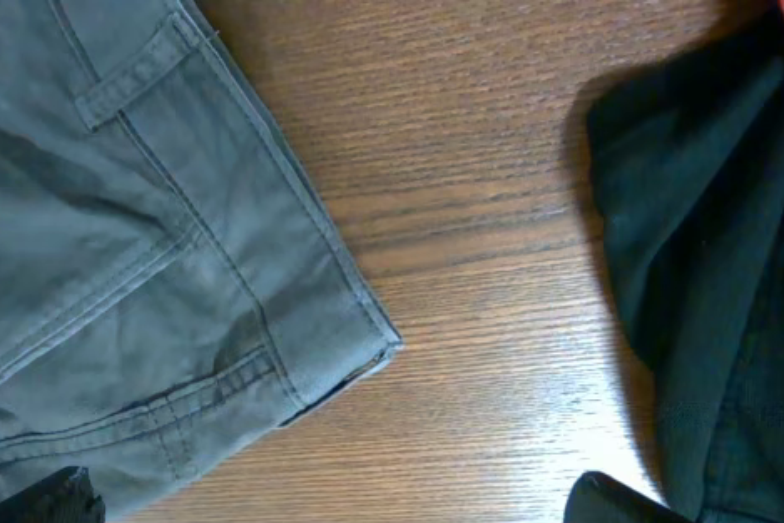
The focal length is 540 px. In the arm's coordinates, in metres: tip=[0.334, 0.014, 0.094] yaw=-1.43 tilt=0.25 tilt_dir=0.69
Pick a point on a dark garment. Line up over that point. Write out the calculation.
Dark garment: pixel (743, 309)
Spot straight below the gripper: (364, 364)
Error right in the picture ≈ 0.108 m
Error up in the picture ≈ 0.019 m
Picture right, in the arm's axes = (cos(yaw), sin(yaw)) = (cos(-1.43), sin(-1.43)) = (0.140, -0.990)
Picture up, in the arm's axes = (-sin(yaw), cos(yaw)) = (0.990, 0.140)
Move = error right × picture right + error up × picture up = 0.108 × (0.140, -0.990) + 0.019 × (0.990, 0.140) = (0.034, -0.104) m
New position = tip + move = (0.334, 0.014) + (0.034, -0.104) = (0.368, -0.090) m
Length of the move = √(0.034² + (-0.104)²) = 0.109 m
Lined up to begin with (within 0.02 m)? 0.109 ≥ 0.02, so no
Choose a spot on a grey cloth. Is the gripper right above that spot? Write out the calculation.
Grey cloth: pixel (89, 303)
Spot straight below the gripper: (364, 364)
Error right in the picture ≈ -0.096 m
Error up in the picture ≈ 0.014 m
Picture right, in the arm's axes = (cos(yaw), sin(yaw)) = (cos(-1.43), sin(-1.43)) = (0.140, -0.990)
Picture up, in the arm's axes = (-sin(yaw), cos(yaw)) = (0.990, 0.140)
Move = error right × picture right + error up × picture up = -0.096 × (0.140, -0.990) + 0.014 × (0.990, 0.140) = (0.000, 0.097) m
New position = tip + move = (0.334, 0.014) + (0.000, 0.097) = (0.334, 0.111) m
Length of the move = √(0.000² + 0.097²) = 0.097 m
Lined up (within 0.02 m)? 0.097 ≥ 0.02, so no
